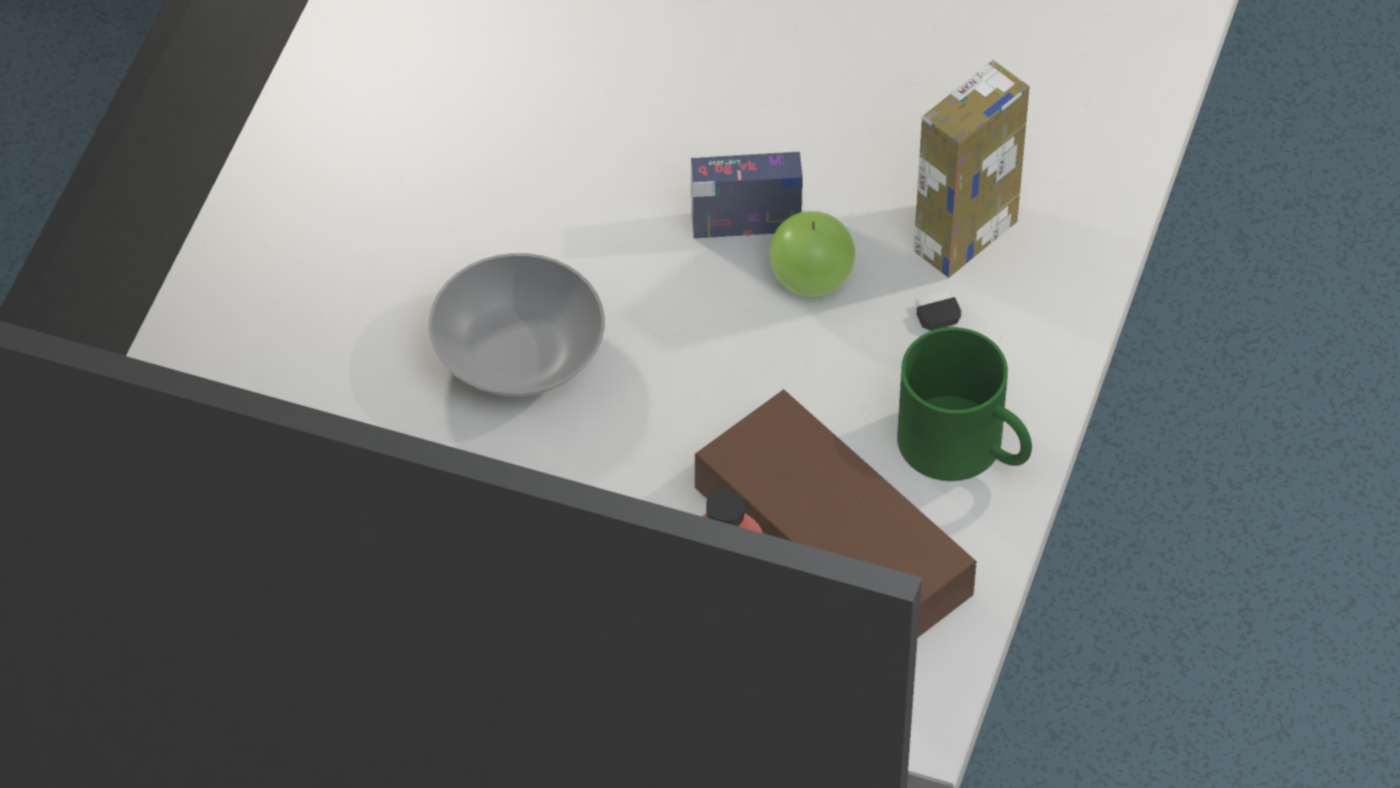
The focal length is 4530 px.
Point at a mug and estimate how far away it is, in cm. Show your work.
Position in the image: (956, 406)
Edges: (935, 330), (973, 476)
Apparent span = sqrt((973 - 935)**2 + (476 - 330)**2) = 151 px
Physical span ~ 12.3 cm
Depth = focal length * physical span / apparent span = 4530 * 12.3 / 151 = 369.0 cm
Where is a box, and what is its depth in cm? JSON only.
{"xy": [970, 168], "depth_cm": 372.2}
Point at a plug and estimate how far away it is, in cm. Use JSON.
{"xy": [938, 311], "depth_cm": 378.6}
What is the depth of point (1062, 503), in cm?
471.1
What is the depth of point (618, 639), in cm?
309.8
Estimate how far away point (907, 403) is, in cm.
365.0
